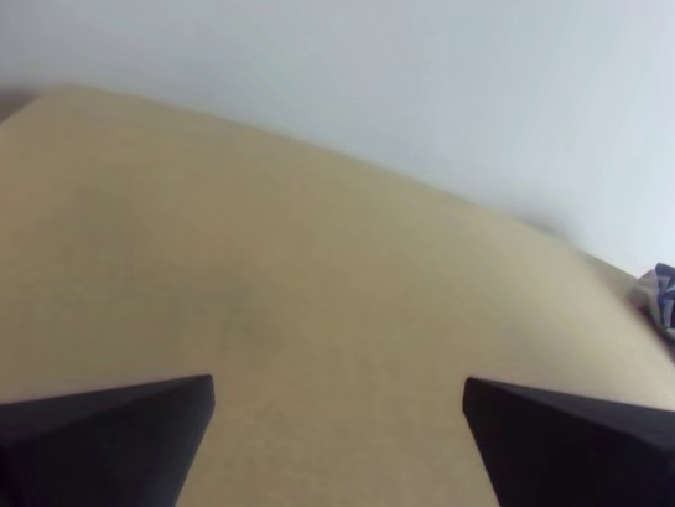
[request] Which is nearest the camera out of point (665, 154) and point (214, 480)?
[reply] point (214, 480)
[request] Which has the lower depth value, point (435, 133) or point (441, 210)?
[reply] point (441, 210)
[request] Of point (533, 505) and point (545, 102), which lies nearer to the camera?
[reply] point (533, 505)
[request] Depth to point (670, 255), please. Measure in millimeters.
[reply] 929
